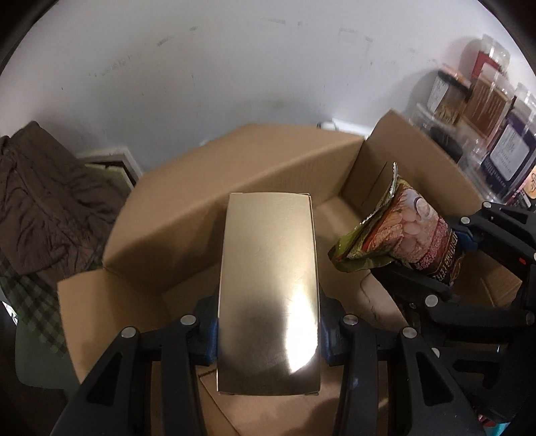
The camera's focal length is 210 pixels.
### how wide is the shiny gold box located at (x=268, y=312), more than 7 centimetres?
no

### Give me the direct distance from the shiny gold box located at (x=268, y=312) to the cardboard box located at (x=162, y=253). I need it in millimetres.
approximately 92 millimetres

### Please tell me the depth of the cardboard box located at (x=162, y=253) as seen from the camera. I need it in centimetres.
approximately 13.3 centimetres

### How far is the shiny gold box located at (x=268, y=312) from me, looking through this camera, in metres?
approximately 0.083 metres

